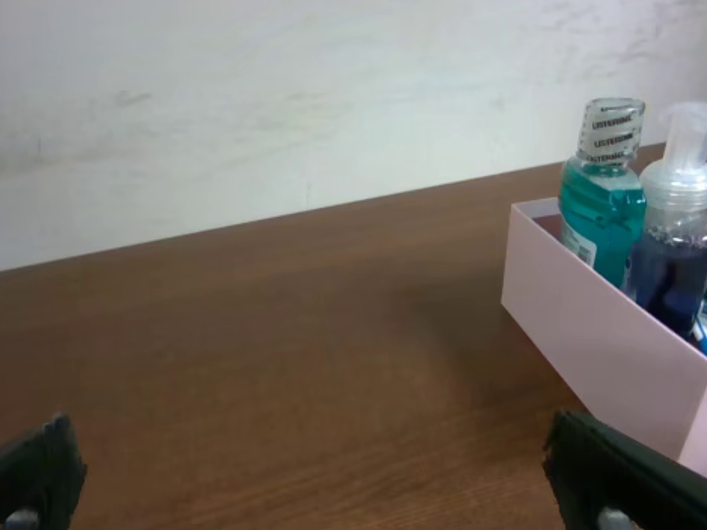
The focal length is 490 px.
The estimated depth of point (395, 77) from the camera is 60.5 centimeters.
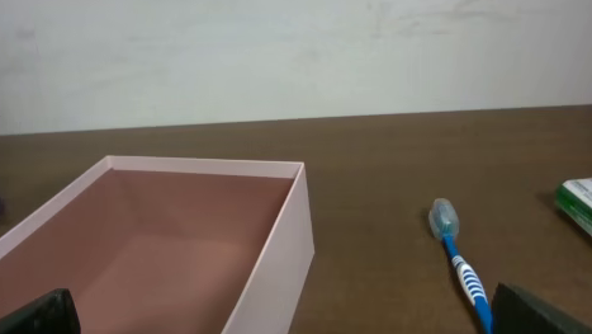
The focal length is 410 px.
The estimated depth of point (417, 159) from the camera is 49.7 centimeters.
